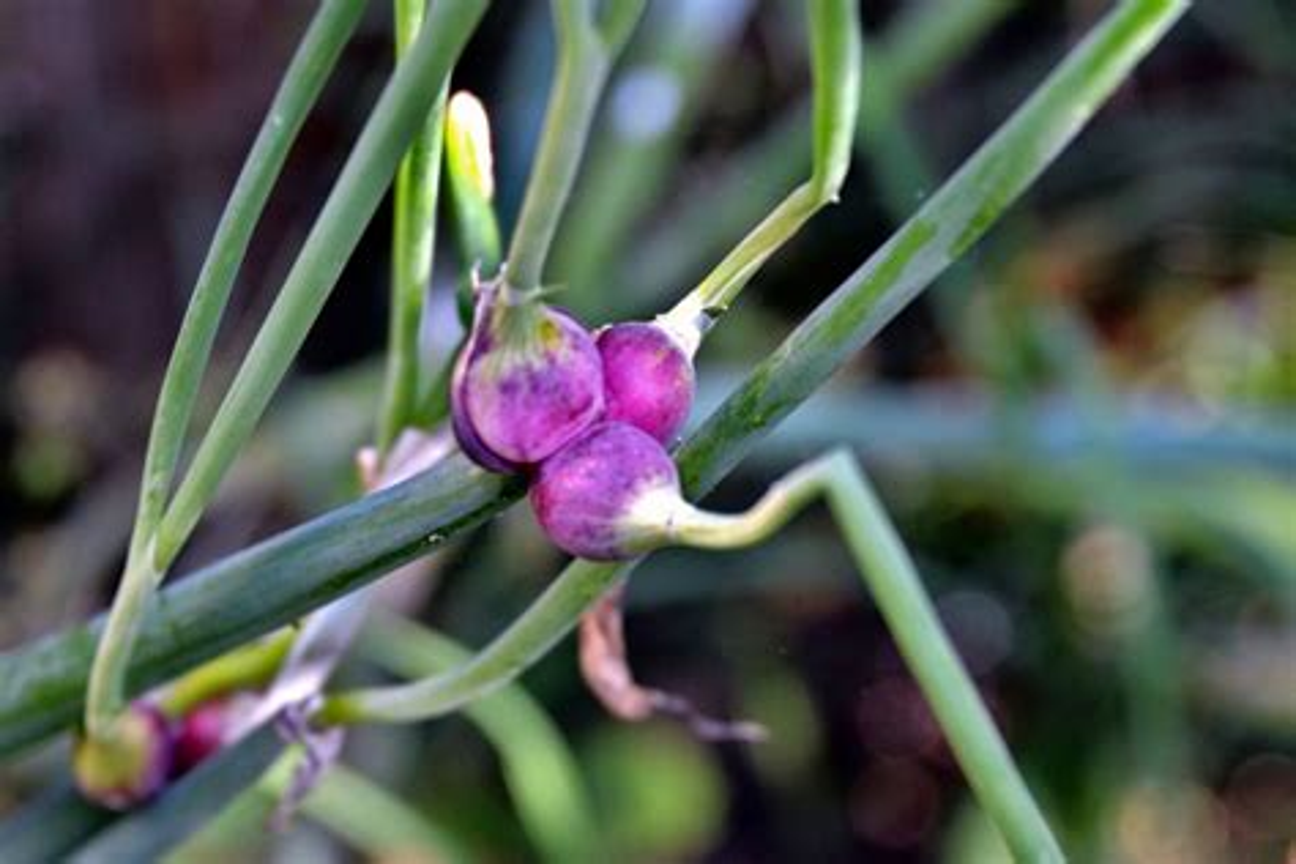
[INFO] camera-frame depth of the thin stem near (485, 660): 29 cm
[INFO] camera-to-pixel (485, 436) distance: 26 cm
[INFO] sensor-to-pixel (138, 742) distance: 32 cm
